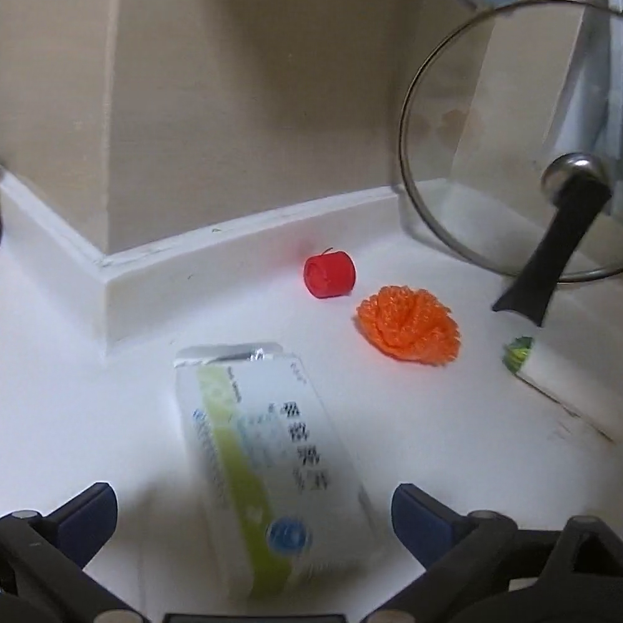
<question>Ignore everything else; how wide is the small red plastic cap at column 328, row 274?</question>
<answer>The small red plastic cap at column 328, row 274 measures 1.6 in across.</answer>
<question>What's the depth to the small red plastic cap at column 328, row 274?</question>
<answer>From where the picture was taken, the small red plastic cap at column 328, row 274 is about 13.4 in away.</answer>
